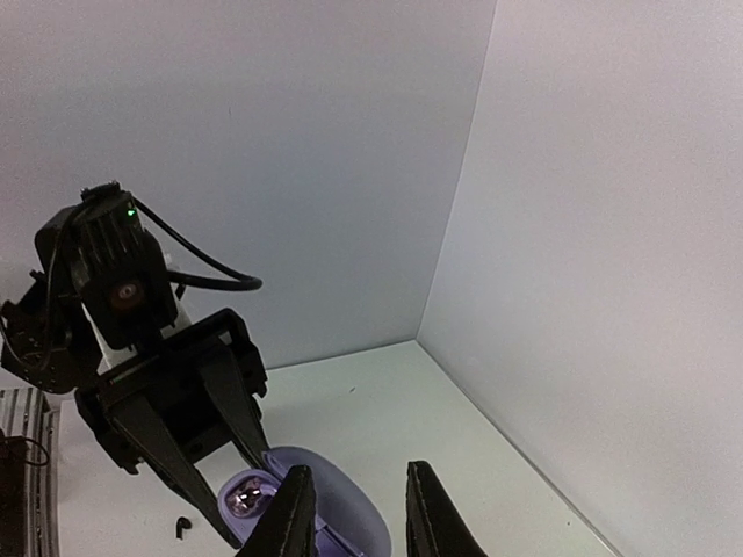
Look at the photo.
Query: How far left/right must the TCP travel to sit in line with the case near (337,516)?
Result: Left by 0.8cm.
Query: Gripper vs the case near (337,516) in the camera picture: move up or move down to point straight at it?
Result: Down.
